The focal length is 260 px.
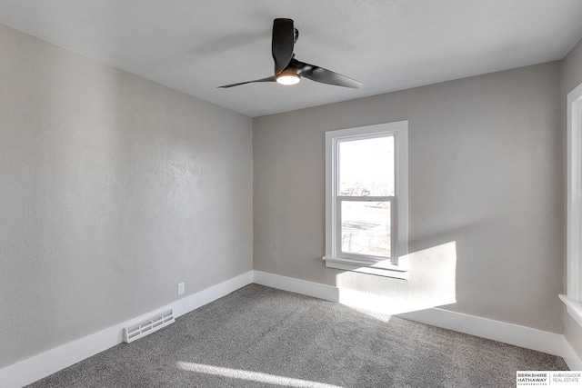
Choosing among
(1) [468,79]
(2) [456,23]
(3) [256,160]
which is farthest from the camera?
(3) [256,160]

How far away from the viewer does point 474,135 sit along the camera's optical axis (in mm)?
2459

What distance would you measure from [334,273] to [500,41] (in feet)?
8.80

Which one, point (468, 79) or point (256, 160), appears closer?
point (468, 79)

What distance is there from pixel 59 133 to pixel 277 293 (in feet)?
9.27

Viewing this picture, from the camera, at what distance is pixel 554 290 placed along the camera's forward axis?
7.11ft

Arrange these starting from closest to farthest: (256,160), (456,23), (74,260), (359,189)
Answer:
1. (456,23)
2. (74,260)
3. (359,189)
4. (256,160)

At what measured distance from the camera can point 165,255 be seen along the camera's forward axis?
273 cm

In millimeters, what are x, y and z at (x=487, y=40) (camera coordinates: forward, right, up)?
(1884, 1419, 1108)

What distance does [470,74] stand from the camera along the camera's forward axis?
2.43 m

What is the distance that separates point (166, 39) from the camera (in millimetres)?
1886

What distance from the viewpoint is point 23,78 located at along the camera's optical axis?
5.91 feet

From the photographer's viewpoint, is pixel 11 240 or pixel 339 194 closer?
pixel 11 240

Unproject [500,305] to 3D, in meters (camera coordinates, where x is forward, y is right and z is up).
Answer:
(2.36, 1.89, -1.01)

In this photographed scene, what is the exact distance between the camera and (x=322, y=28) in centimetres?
176

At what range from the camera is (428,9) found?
5.18ft

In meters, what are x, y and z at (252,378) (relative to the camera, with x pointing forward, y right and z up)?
(1.90, -0.28, -1.34)

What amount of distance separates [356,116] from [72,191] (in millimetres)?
2841

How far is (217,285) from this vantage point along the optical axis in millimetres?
3324

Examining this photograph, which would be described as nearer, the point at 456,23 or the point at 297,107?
the point at 456,23

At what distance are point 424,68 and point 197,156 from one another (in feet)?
8.18

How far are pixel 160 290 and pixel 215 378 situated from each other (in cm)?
117

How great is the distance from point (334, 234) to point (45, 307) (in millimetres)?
2700
